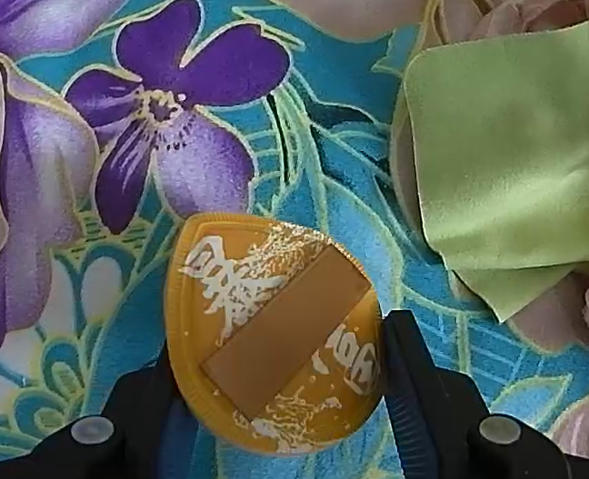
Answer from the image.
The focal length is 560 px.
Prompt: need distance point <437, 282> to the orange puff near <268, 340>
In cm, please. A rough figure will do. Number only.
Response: 7

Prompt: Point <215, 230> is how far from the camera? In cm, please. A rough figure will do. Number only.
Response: 11

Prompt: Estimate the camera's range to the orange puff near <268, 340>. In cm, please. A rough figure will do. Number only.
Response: 10

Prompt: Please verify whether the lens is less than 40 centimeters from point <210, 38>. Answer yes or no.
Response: Yes

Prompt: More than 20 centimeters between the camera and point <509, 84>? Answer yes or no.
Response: No

